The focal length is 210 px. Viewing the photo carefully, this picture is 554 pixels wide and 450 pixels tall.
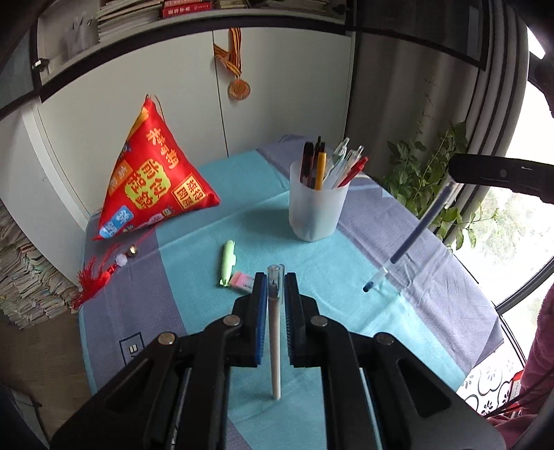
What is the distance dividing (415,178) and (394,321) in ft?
1.566

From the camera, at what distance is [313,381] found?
0.570 feet

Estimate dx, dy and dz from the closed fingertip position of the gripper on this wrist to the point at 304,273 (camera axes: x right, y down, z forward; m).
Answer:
(0.034, 0.025, 0.134)

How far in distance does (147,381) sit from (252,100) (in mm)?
681

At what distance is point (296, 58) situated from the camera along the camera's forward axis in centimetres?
52.2

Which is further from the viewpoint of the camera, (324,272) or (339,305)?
(324,272)

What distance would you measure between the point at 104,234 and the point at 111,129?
1.225ft

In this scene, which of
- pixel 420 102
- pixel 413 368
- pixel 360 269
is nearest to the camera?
pixel 413 368

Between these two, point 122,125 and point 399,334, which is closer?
point 399,334

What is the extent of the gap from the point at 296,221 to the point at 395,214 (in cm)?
18.7

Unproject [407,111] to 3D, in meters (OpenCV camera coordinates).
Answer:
(0.475, -0.418, 0.589)

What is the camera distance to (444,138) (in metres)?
0.478

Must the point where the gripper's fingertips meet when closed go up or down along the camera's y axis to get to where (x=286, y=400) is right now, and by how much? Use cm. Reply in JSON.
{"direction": "down", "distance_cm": 14.1}

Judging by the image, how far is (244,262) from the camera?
0.900 feet

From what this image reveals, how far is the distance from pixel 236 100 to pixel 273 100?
0.423 feet

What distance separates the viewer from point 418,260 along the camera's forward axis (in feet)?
0.874

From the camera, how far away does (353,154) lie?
220mm

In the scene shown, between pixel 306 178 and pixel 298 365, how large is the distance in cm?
23.7

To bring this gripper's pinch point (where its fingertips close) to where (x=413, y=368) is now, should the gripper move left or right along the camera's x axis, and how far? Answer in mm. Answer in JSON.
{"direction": "right", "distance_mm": 47}

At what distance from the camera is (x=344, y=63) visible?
0.602 metres

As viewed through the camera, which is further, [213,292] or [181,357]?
[213,292]

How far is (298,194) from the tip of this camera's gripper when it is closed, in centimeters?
14.0

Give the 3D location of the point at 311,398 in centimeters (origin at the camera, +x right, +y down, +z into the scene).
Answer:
(3.4, 17.5, 16.1)

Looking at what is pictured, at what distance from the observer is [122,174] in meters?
0.225

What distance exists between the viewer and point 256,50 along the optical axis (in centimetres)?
45.0

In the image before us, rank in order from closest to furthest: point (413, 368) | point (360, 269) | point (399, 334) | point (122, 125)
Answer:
point (413, 368)
point (399, 334)
point (360, 269)
point (122, 125)

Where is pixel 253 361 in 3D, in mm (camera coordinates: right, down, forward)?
(-9, 50, 66)
